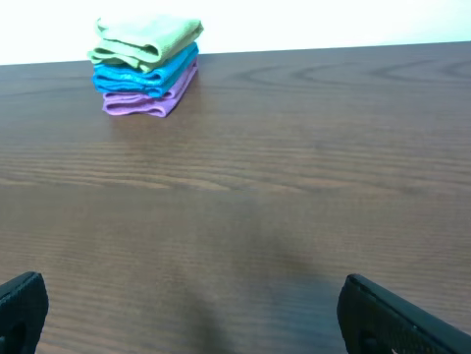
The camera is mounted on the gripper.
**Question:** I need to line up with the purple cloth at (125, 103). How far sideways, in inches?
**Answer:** Left by 3.6 in

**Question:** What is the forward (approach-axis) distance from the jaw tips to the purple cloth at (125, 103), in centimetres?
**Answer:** 37.7 cm

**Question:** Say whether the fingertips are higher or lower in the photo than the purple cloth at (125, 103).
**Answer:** Lower

